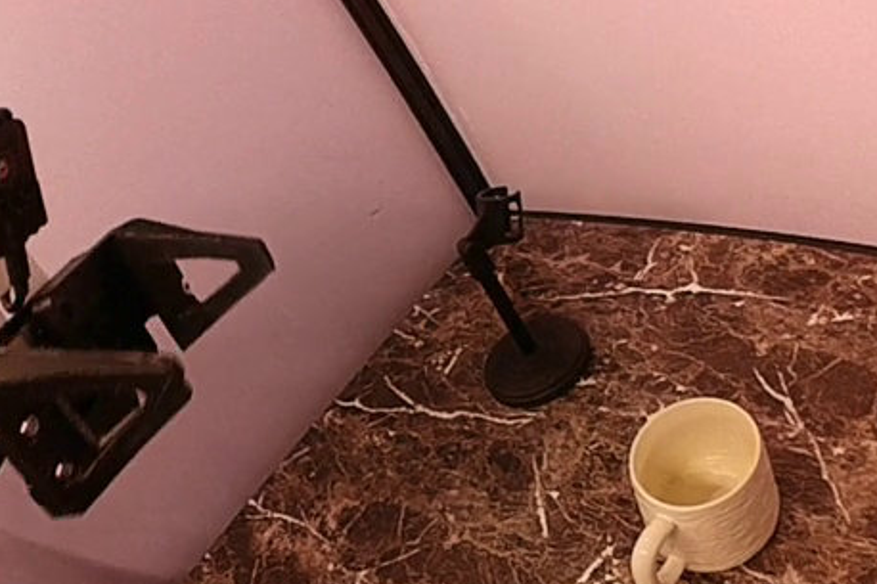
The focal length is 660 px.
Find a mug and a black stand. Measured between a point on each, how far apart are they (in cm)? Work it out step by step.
Mug: pixel (701, 464), depth ~ 44.4 cm
Black stand: pixel (542, 353), depth ~ 65.0 cm
Gap in the image plane ~ 12.2 cm
Depth gap = 65.0 - 44.4 = 20.6 cm
Distance = sqrt(gap in the image plane**2 + depth gap**2) = sqrt(12.2**2 + 20.6**2) = 23.9 cm
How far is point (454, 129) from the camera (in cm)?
86.1
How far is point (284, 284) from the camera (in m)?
0.780
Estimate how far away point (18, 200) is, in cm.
21.5
